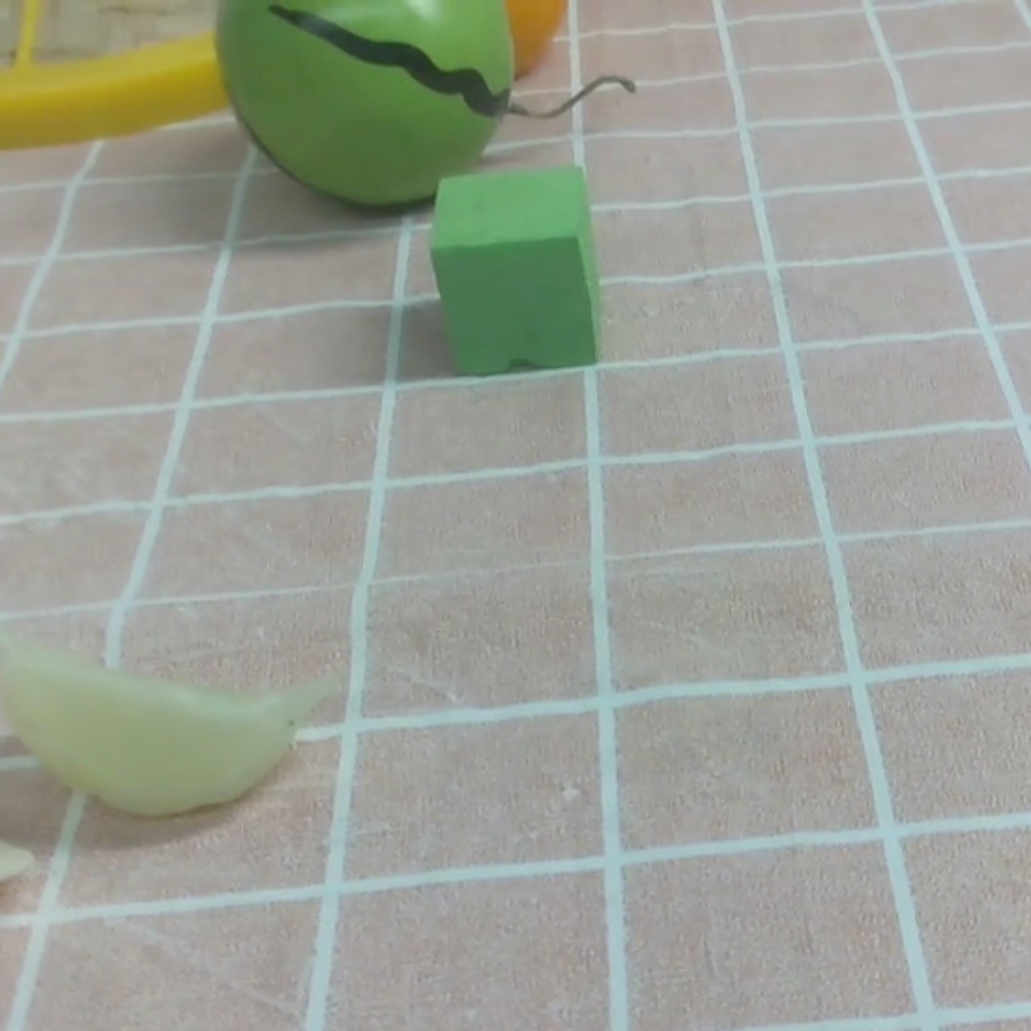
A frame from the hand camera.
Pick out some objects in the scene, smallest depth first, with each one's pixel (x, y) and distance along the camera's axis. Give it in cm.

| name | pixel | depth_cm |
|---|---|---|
| green cube | [513, 253] | 38.7 |
| green round fruit | [367, 103] | 43.2 |

